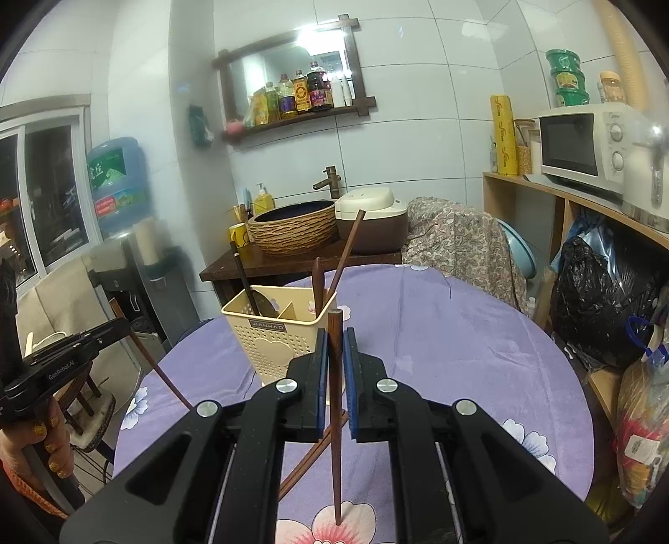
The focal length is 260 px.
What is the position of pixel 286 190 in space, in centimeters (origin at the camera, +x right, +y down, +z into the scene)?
(-24.2, -40.4, 123.5)

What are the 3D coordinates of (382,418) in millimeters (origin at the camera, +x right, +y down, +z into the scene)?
(14, 43, 65)

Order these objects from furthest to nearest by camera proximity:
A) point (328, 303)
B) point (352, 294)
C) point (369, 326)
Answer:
point (352, 294)
point (369, 326)
point (328, 303)

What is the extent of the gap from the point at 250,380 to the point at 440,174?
1.156 m

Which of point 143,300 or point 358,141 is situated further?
point 358,141

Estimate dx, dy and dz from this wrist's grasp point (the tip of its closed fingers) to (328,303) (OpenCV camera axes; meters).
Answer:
(-0.008, 0.000, 0.161)

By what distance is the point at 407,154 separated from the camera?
1.084 metres

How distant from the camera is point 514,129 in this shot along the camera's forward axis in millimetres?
760

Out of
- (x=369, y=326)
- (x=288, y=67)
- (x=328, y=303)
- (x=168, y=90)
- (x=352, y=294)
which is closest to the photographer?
(x=328, y=303)

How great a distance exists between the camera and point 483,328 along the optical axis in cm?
39.3

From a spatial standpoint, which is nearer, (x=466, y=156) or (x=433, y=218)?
(x=433, y=218)

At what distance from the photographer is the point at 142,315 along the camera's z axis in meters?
0.852

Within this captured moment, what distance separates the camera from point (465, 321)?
424mm

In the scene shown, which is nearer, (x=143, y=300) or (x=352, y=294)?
(x=352, y=294)

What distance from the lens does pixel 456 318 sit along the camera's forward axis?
438 millimetres

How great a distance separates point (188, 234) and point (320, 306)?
0.900m

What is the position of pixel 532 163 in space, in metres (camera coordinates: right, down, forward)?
(0.780, -0.420, 0.722)

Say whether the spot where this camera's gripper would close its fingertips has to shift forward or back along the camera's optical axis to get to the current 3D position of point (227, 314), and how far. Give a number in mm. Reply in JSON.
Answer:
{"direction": "forward", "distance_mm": 175}

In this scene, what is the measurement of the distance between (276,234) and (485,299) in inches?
26.89

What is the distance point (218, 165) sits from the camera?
3.624 feet

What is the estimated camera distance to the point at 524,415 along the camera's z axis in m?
0.223

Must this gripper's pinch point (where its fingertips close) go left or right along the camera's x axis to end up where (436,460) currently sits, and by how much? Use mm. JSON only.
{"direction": "right", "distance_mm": 22}

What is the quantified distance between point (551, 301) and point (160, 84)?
1642mm

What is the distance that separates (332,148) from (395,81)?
1.508 feet

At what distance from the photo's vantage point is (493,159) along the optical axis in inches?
38.57

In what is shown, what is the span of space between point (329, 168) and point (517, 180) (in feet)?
2.604

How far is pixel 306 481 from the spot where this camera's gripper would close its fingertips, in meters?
0.228
